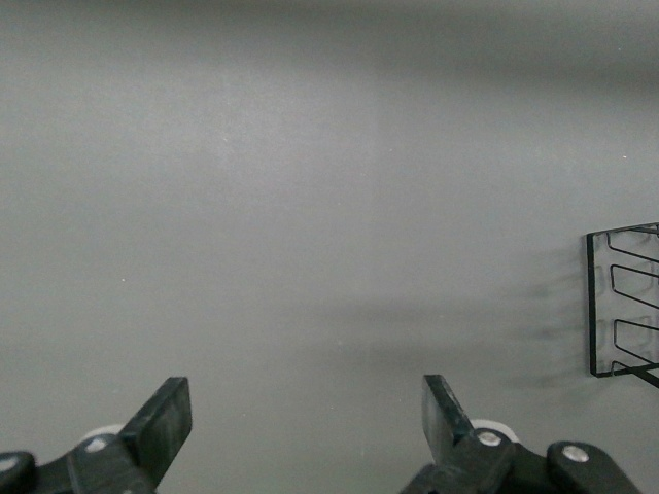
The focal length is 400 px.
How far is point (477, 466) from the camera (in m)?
0.094
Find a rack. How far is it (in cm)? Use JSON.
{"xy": [623, 303], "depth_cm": 60.6}
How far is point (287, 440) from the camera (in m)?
0.609
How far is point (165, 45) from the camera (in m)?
0.537
